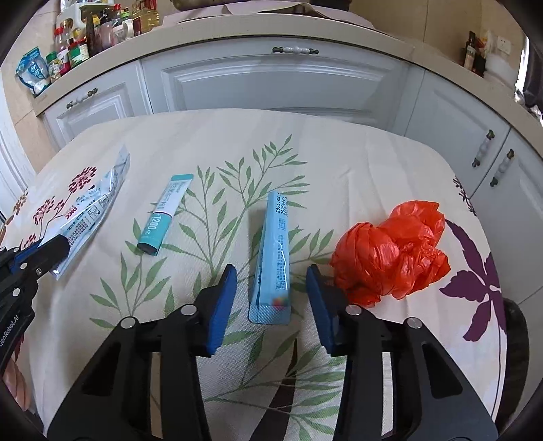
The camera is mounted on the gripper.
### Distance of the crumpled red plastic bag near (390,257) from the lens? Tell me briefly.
Close to 8.9 centimetres.

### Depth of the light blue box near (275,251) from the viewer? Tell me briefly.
12.4 centimetres or so.

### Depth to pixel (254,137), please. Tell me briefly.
I'd estimate 22.9 centimetres.

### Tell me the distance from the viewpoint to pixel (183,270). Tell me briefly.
Looks like 12.6 centimetres.

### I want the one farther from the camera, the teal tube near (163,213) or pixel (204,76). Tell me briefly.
Pixel (204,76) is the more distant one.

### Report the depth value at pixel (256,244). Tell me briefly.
It's about 14.0 centimetres away.

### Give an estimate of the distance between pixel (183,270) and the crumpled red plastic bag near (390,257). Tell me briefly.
The distance is about 12.2 centimetres.

